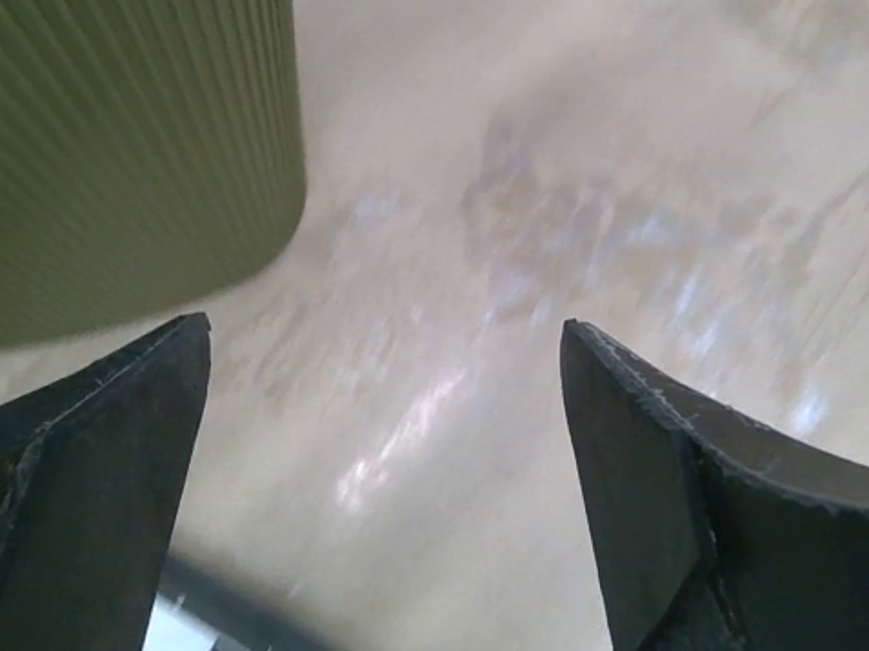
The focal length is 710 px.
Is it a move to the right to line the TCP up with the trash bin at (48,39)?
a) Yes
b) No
b
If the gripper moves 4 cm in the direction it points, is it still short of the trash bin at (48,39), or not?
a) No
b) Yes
b
